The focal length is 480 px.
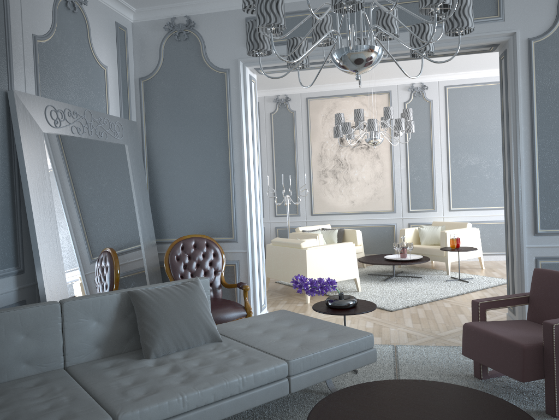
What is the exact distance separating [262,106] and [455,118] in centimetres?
293

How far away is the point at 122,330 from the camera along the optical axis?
2458 mm

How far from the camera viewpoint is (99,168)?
3.48m

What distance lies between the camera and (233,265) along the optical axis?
4.06 m

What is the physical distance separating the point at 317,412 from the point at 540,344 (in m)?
1.19

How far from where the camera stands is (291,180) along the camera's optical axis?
7647 mm

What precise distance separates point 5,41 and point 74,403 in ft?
6.75

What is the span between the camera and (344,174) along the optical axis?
7.47 metres

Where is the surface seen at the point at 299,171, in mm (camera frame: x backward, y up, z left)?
(-7612, 472, -313)

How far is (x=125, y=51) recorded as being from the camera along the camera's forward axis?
13.3ft

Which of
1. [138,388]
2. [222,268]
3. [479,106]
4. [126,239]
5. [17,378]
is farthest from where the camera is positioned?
[479,106]

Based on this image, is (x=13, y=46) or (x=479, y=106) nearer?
(x=13, y=46)

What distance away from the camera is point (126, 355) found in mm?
2407

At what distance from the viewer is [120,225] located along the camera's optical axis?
3.63 m

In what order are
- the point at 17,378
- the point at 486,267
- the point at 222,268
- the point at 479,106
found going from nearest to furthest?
the point at 17,378
the point at 222,268
the point at 486,267
the point at 479,106

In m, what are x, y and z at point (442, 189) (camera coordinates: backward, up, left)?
(-7.17, 0.18, -2.41)

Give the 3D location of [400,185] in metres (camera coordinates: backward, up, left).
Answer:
(-7.30, 0.24, -1.83)

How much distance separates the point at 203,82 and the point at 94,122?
1007 millimetres

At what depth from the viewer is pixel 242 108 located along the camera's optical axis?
4001mm

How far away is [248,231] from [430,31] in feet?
7.34

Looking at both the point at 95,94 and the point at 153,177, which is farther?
the point at 153,177

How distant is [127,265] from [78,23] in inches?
70.1

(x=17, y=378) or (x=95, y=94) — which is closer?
(x=17, y=378)
